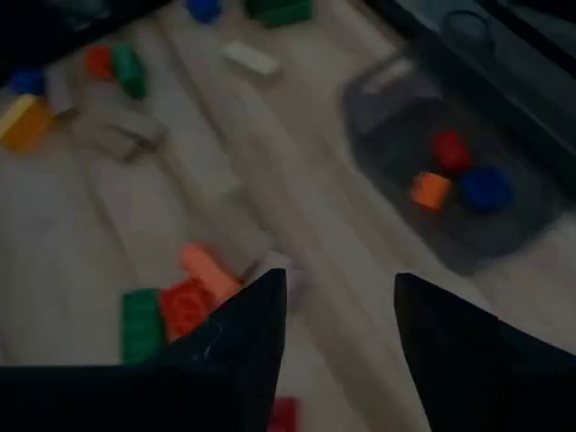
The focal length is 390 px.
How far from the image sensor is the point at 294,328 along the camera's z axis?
34.0 centimetres

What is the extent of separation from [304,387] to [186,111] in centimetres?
32.6

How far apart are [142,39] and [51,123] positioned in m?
0.159

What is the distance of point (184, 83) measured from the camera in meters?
0.478

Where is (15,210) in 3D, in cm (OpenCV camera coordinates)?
(-29.7, -0.6, 43.6)

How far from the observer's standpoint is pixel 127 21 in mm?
534

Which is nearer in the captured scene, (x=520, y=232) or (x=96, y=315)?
(x=520, y=232)

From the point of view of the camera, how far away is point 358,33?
18.57 inches

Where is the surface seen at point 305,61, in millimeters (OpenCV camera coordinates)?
(21, -184, 465)

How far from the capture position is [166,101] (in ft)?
1.544

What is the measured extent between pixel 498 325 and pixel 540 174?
358mm

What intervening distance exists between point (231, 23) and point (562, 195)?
1.429 feet

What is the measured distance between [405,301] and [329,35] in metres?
0.455

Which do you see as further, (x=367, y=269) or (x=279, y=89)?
(x=279, y=89)

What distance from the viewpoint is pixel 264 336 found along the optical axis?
0.245 feet

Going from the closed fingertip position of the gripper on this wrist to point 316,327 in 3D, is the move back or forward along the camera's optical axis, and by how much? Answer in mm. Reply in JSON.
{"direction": "forward", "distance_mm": 230}

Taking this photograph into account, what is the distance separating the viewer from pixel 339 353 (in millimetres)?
326

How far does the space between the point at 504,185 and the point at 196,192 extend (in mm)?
298

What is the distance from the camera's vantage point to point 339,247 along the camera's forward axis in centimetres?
36.5

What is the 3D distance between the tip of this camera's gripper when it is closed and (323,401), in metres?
0.244

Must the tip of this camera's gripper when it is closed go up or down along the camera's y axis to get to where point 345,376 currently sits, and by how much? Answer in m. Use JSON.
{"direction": "down", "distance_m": 0.114}

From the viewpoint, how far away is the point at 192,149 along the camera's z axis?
43.6 cm

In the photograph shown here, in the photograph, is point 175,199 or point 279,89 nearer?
point 175,199

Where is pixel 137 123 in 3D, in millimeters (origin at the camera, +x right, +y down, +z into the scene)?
(-170, -105, 448)

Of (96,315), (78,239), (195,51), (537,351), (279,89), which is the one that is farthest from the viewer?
(195,51)

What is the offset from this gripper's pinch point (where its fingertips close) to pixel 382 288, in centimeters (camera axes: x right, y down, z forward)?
(6.8, 4.6, 23.5)

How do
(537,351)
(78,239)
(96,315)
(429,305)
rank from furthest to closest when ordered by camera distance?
(78,239)
(96,315)
(429,305)
(537,351)
